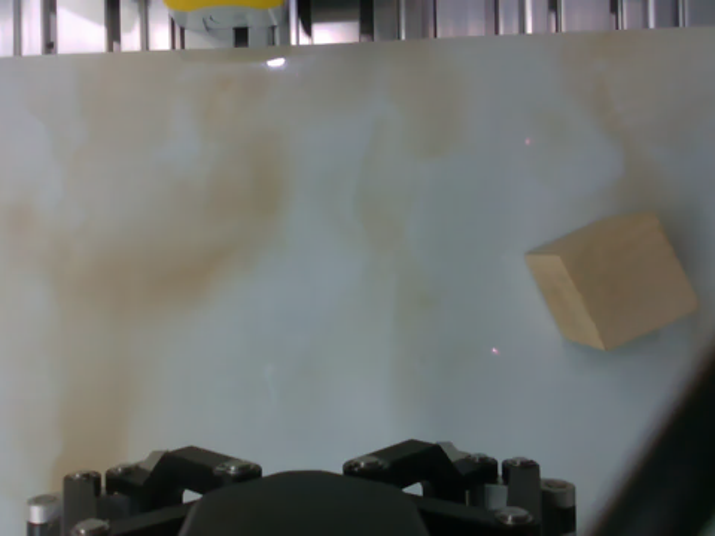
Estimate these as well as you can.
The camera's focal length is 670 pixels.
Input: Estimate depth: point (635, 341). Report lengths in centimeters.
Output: 44.0 cm.
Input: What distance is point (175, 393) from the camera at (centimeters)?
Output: 41.6 cm.
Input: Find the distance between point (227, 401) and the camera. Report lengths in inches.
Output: 16.5 in.
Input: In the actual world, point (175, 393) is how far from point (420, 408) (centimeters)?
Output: 15.5 cm.
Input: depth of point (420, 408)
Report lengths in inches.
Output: 16.9 in.
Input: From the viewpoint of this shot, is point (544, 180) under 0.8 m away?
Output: Yes.
